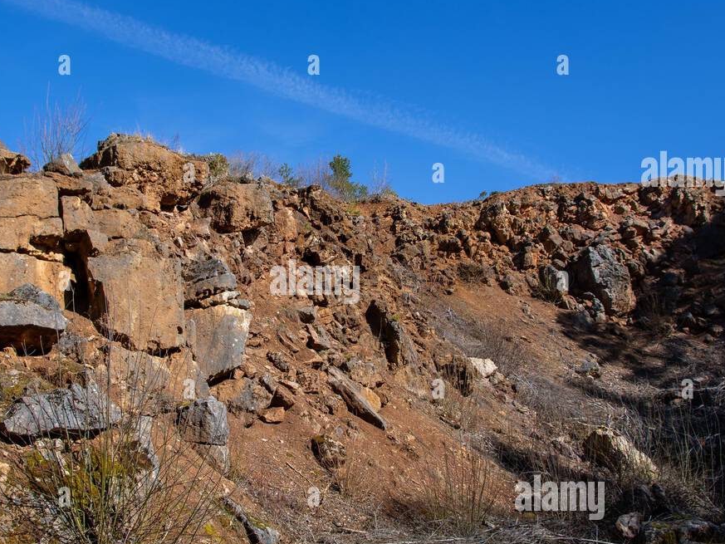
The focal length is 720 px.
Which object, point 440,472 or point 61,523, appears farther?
point 440,472

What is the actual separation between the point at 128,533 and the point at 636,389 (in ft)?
46.3

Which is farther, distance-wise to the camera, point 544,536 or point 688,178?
point 688,178

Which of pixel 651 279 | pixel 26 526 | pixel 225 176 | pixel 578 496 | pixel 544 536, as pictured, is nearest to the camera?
pixel 26 526

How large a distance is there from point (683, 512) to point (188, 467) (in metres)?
5.32

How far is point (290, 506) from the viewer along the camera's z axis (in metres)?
7.56

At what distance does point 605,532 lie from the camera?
23.6ft

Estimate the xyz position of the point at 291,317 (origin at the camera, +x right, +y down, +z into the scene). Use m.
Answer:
(-1.10, 0.70, 10.99)

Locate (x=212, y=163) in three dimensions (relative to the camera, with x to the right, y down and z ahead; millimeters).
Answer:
(-2655, -1912, 12744)

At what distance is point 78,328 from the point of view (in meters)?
7.28

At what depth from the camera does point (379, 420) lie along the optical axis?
10068 millimetres

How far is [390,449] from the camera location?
9742 millimetres

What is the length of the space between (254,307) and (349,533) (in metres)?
4.17

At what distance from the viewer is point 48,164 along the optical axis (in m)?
8.29

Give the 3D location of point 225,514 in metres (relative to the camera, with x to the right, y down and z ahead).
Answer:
(-1.21, 2.14, 6.20)

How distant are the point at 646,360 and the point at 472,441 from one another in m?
8.41

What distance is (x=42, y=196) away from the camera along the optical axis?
7696 millimetres

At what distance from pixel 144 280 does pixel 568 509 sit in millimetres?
5265

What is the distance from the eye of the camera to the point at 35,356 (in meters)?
6.35

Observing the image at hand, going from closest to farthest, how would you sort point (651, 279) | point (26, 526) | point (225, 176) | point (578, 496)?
point (26, 526) → point (578, 496) → point (225, 176) → point (651, 279)

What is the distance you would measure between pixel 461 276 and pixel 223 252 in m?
9.74

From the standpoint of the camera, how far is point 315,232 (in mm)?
12987

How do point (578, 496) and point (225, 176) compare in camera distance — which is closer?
point (578, 496)
